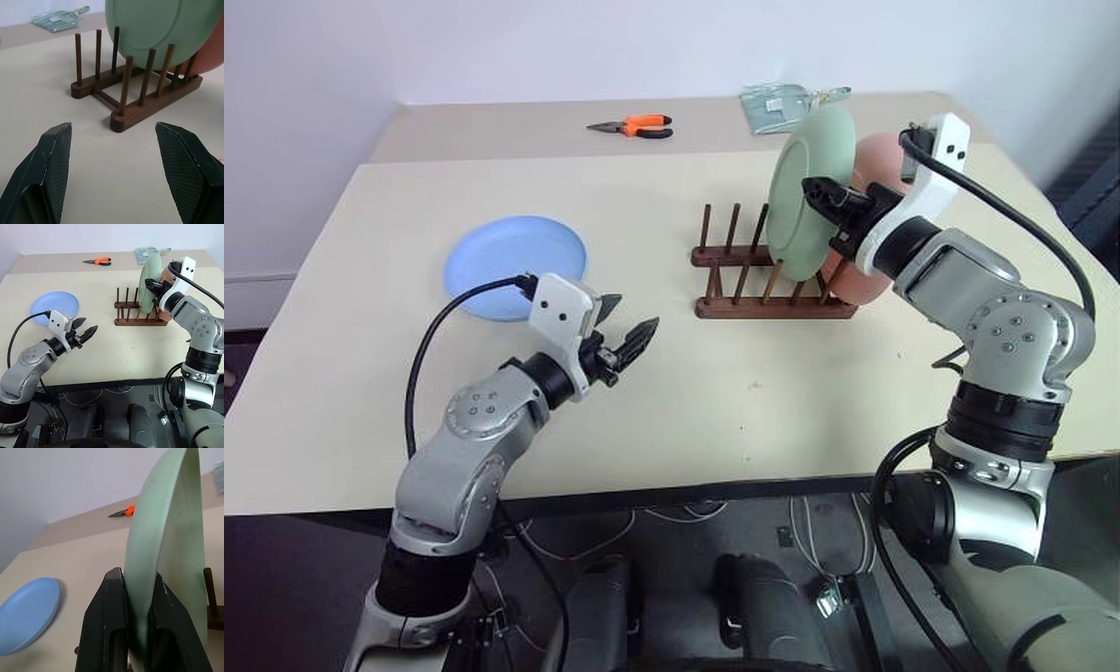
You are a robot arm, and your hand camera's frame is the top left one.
(1) Judge whether the point at (170, 20) lies more than 0.1m away from the camera. True or false?
Solution: true
(2) Range to the point at (184, 153)? (in meters) Roughly is fine. Reply in plain English.
Solution: The point at (184, 153) is at a depth of 0.07m.
(3) From the camera, how far is the point at (176, 147)? (in meters) Roughly is fine. Reply in plain English.
Solution: From where the picture was taken, the point at (176, 147) is about 0.08m away.
(4) What's the range from the camera to the point at (202, 27)? (in meters) Roughly is fine. Reply in plain English.
Solution: In camera coordinates, the point at (202, 27) has a depth of 0.21m.
(5) Give an estimate of the distance between the point at (128, 111) and the point at (184, 153). (in meters) Roughly is fine. Reply in plain English.
Solution: The distance separating the point at (128, 111) and the point at (184, 153) is roughly 0.17m.
